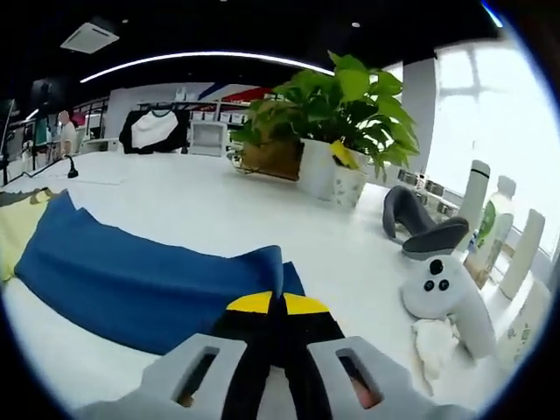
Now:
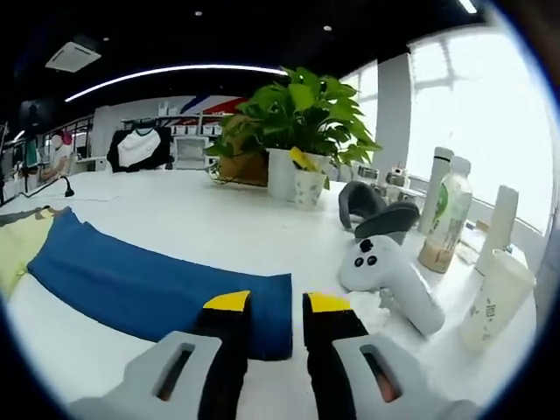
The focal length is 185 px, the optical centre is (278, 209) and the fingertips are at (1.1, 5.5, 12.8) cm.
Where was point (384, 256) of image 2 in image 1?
[455, 281]
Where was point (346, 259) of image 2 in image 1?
[411, 279]
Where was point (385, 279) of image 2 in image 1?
[456, 306]
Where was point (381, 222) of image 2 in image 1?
[437, 238]
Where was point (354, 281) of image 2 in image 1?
[424, 306]
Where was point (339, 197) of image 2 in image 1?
[384, 202]
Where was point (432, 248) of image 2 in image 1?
[473, 267]
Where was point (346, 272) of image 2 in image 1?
[412, 295]
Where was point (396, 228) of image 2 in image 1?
[448, 245]
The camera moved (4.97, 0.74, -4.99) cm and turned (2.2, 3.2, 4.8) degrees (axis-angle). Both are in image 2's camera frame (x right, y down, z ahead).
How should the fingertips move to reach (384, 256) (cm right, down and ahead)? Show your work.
Same point in image 1: (455, 281)
Lens distortion: too large to triangulate
Depth by eye ≈ 14.6 cm
Right of the camera ≈ 9.8 cm
Down from the camera ≈ 4.4 cm
Offset = (right, down, depth) − fingertips = (9.8, 4.4, 14.6) − (1.1, 5.5, 12.8) = (8.7, -1.1, 1.8) cm
Between the fingers? no
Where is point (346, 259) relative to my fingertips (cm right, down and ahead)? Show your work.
Same point in image 1: (411, 279)
Lens distortion: too large to triangulate
Depth by eye ≈ 18.4 cm
Right of the camera ≈ 7.4 cm
Down from the camera ≈ 5.4 cm
Offset = (right, down, depth) − fingertips = (7.4, 5.4, 18.4) − (1.1, 5.5, 12.8) = (6.3, -0.1, 5.6) cm
Between the fingers? no
